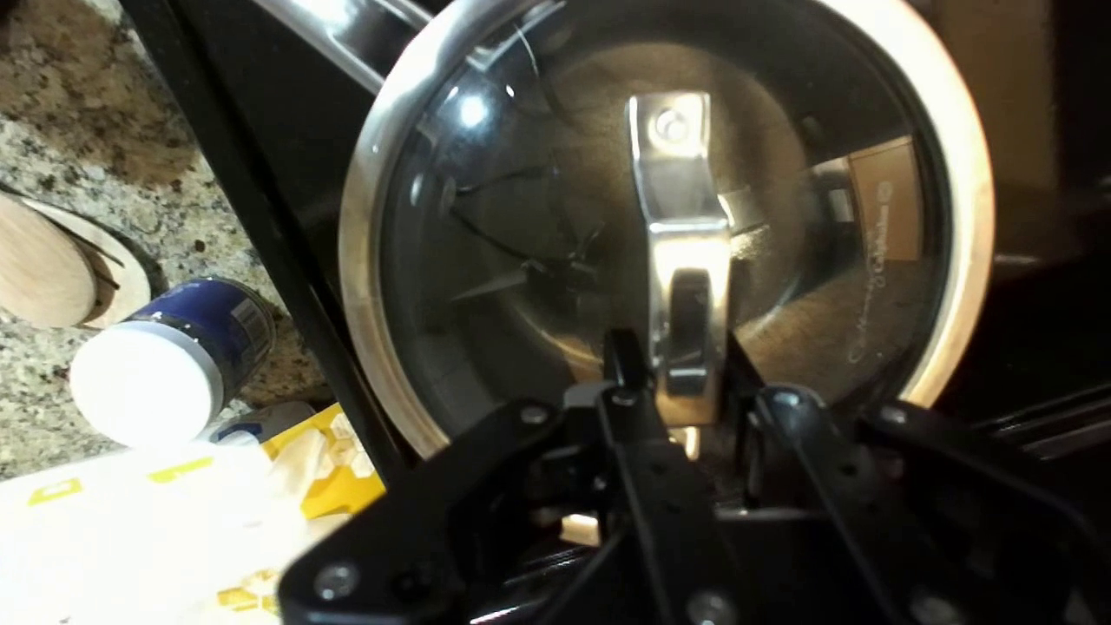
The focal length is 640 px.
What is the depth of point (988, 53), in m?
0.296
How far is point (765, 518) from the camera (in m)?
0.098
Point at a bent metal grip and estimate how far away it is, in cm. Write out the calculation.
Pixel: (680, 196)
Endpoints: (648, 261), (729, 254)
Apparent span = sqrt((729 - 648)^2 + (261 - 254)^2) = 81 px
True span: about 1.7 cm
Distance from the camera = focal length * true span / apparent span = 640 * 1.7 / 81 = 13.4 cm
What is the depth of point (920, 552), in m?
0.079
